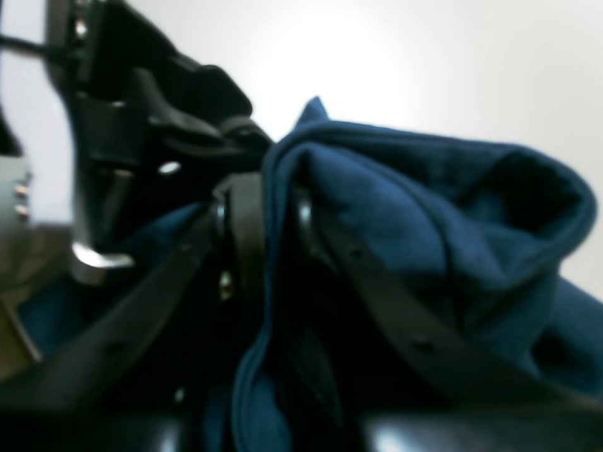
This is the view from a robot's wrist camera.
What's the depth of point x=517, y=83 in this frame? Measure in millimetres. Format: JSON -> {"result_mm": 222}
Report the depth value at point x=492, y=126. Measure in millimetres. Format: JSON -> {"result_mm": 215}
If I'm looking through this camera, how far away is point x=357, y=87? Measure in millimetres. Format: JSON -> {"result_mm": 211}
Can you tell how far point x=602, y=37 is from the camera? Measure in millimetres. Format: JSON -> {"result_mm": 234}
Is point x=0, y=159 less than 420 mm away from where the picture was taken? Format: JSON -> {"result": true}
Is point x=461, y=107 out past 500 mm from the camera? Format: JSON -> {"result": false}
